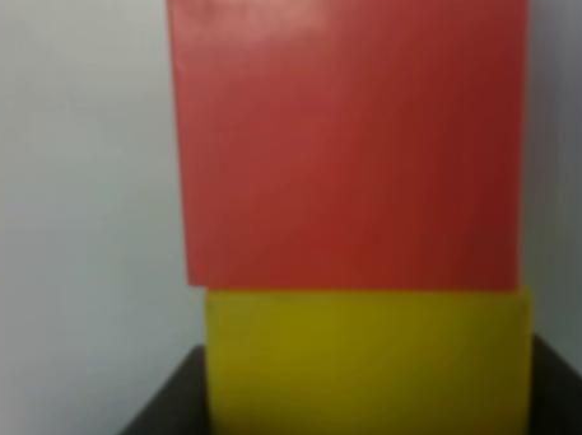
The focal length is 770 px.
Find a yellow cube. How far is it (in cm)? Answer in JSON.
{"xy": [371, 373], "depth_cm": 9.5}
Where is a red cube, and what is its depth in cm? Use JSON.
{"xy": [350, 113], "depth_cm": 8.7}
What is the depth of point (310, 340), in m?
0.094
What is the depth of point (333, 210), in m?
0.089
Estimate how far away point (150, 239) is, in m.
0.139
